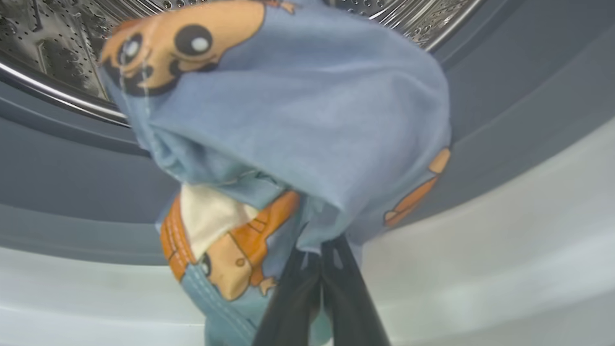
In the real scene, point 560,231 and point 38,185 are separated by 8.2in, point to point.
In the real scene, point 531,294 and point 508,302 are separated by 0.4in, point to point.
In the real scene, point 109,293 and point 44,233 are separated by 2.1in, point to point.
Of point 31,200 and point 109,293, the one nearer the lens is point 31,200.
